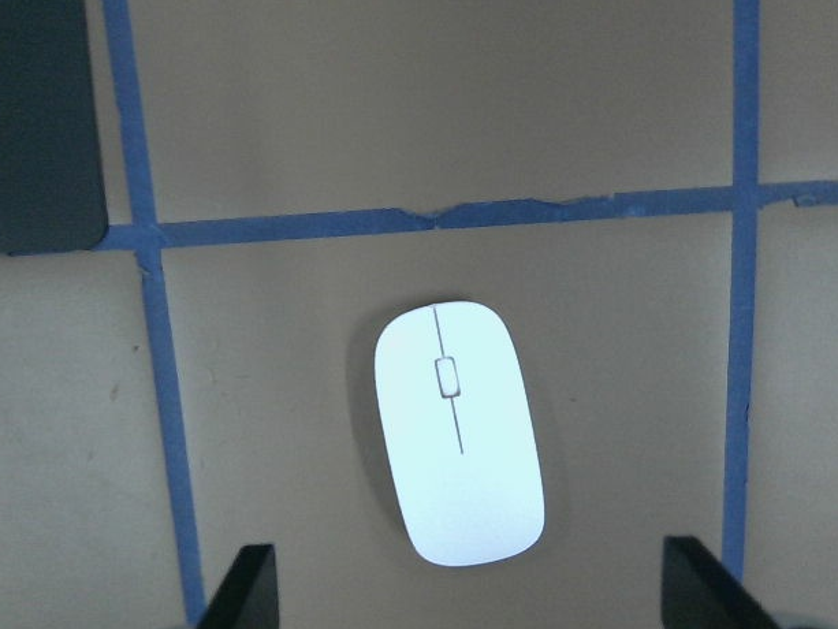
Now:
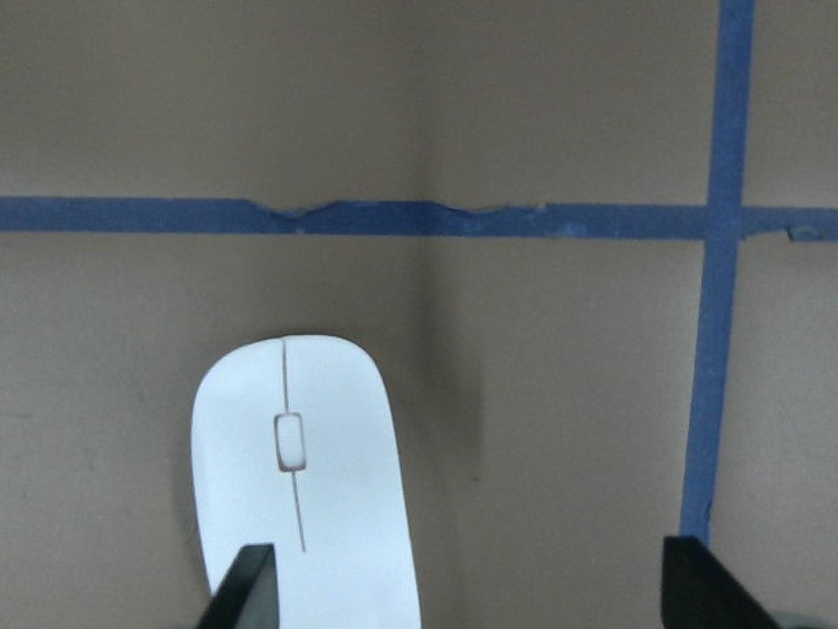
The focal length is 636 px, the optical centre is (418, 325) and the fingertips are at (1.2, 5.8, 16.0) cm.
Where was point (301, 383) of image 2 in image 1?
[451, 336]
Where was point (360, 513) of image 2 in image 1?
[499, 424]
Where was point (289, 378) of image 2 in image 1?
[441, 332]
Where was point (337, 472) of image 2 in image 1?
[482, 396]
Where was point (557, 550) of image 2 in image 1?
[634, 448]
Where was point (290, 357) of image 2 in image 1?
[440, 318]
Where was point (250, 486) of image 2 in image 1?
[422, 408]
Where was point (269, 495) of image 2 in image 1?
[436, 415]
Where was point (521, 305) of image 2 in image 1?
[600, 269]
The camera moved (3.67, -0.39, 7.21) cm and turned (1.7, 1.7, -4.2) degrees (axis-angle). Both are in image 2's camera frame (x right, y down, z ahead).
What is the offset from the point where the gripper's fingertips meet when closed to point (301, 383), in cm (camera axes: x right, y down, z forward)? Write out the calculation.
In image 1: (451, 336)
Lens distortion: small
Without the rotation = (451, 336) rotated by (-1.7, -1.7, 4.2) degrees = (431, 357)
Disparity in x = 431 - 301 = 130 px
Pixels from centre = 431 - 418 = 13 px
Depth = (focal length * move right - pixels from centre * move ahead) / disparity = (636 * 3.67 - 13 * 7.21) / 130 = (2334.12 - 93.73) / 130 = 2240.39 / 130 = 17.2 cm
Right of the camera = (x - centre x) * depth / focal length = (301 - 418) * 17.2 / 636 = -3.2 cm
Down from the camera = (y - centre y) * depth / focal length = (383 - 325) * 17.2 / 636 = 1.6 cm
From the fingertips = (right, down, depth) - fingertips = (-3.2, 1.6, 17.2) - (1.2, 5.8, 16.0) = (-4.4, -4.2, 1.2) cm
Would closing now pinch that exact spot? no
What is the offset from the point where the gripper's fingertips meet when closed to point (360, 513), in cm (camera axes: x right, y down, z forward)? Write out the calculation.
In image 1: (499, 424)
Lens distortion: small
Without the rotation = (499, 424) rotated by (-1.7, -1.7, 4.2) degrees = (472, 448)
Disparity in x = 472 - 360 = 112 px
Pixels from centre = 472 - 418 = 54 px
Depth = (focal length * move right - pixels from centre * move ahead) / disparity = (636 * 3.67 - 54 * 7.21) / 112 = (2334.12 - 389.34) / 112 = 1944.78 / 112 = 17.4 cm
Right of the camera = (x - centre x) * depth / focal length = (360 - 418) * 17.4 / 636 = -1.6 cm
Down from the camera = (y - centre y) * depth / focal length = (513 - 325) * 17.4 / 636 = 5.1 cm
From the fingertips = (right, down, depth) - fingertips = (-1.6, 5.1, 17.4) - (1.2, 5.8, 16.0) = (-2.8, -0.7, 1.4) cm
Would closing now pinch that exact spot? maybe
